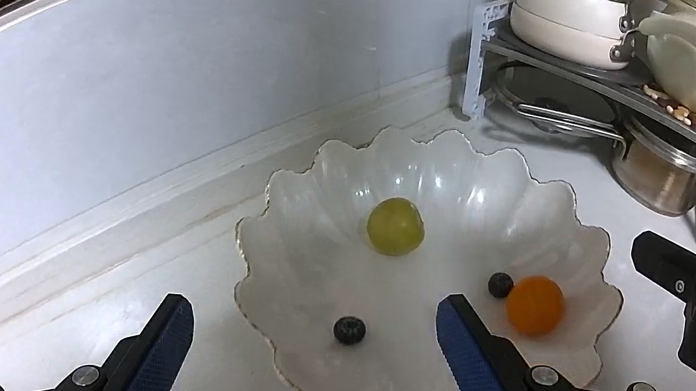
- Distance from the green fruit located at (396, 231) to the orange fruit located at (534, 304)?
A. 55 centimeters
B. 6 centimeters
C. 26 centimeters
D. 12 centimeters
- D. 12 centimeters
- To grasp the green fruit located at (396, 231), what opening width is needed?
A. 8 centimeters
B. 4 centimeters
- B. 4 centimeters
- Can you see whether the green fruit located at (396, 231) or the orange fruit located at (534, 304) is farther from the camera?
A. the green fruit
B. the orange fruit
- A. the green fruit
